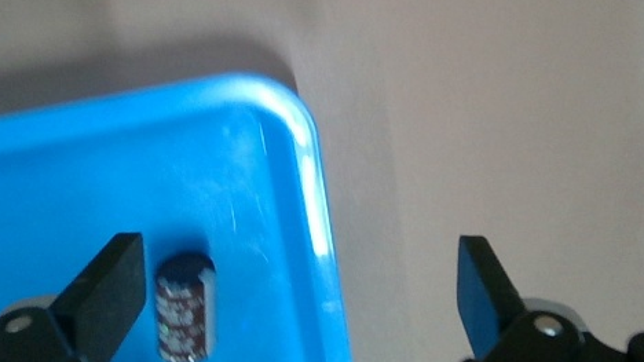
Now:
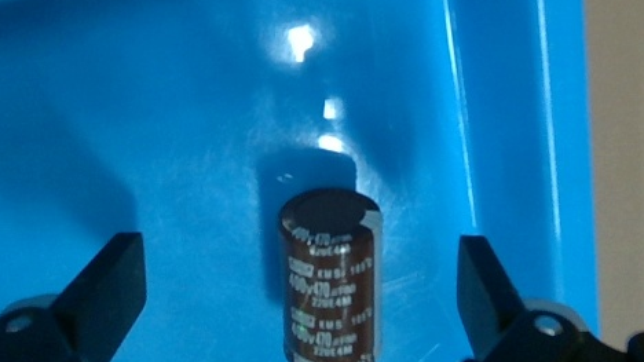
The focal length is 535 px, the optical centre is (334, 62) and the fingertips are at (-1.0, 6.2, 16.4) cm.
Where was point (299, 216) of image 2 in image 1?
[165, 270]
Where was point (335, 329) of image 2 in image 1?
[181, 337]
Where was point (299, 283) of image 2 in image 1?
[162, 310]
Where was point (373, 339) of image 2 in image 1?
[205, 343]
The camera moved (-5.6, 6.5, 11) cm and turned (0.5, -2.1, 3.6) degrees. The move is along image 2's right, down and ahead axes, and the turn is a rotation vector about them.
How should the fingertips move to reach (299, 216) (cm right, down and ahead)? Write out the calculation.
In image 1: (165, 270)
Lens distortion: small
Corrected for the turn = (165, 270) rotated by (-0.5, 2.1, -3.6) degrees = (199, 283)
Disparity in x = 199 - 299 = -100 px
Pixels from centre = 199 - 334 = -135 px
Depth = (focal length · move right - pixels from centre · move ahead) / disparity = (535 · (-5.6) - (-135) · 11) / (-100) = (-2996 - (-1485)) / (-100) = -1511 / (-100) = 15.1 cm
Right of the camera = (x - centre x) · depth / focal length = (299 - 334) · 15.1 / 535 = -1.0 cm
Down from the camera = (y - centre y) · depth / focal length = (216 - 62) · 15.1 / 535 = 4.3 cm
Offset = (right, down, depth) - fingertips = (-1.0, 4.3, 15.1) - (-1.0, 6.2, 16.4) = (0.0, -1.9, -1.3) cm
If I closed now, would that point be between the fingertips? no
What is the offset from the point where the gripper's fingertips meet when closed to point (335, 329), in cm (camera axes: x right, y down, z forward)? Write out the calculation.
In image 1: (181, 337)
Lens distortion: small
Corrected for the turn = (181, 337) rotated by (-0.5, 2.1, -3.6) degrees = (219, 349)
Disparity in x = 219 - 335 = -116 px
Pixels from centre = 219 - 334 = -115 px
Depth = (focal length · move right - pixels from centre · move ahead) / disparity = (535 · (-5.6) - (-115) · 11) / (-116) = (-2996 - (-1265)) / (-116) = -1731 / (-116) = 14.9 cm
Right of the camera = (x - centre x) · depth / focal length = (335 - 334) · 14.9 / 535 = 0.0 cm
Down from the camera = (y - centre y) · depth / focal length = (329 - 62) · 14.9 / 535 = 7.4 cm
Offset = (right, down, depth) - fingertips = (0.0, 7.4, 14.9) - (-1.0, 6.2, 16.4) = (1.0, 1.2, -1.5) cm
If I closed now, would that point be between the fingertips? maybe
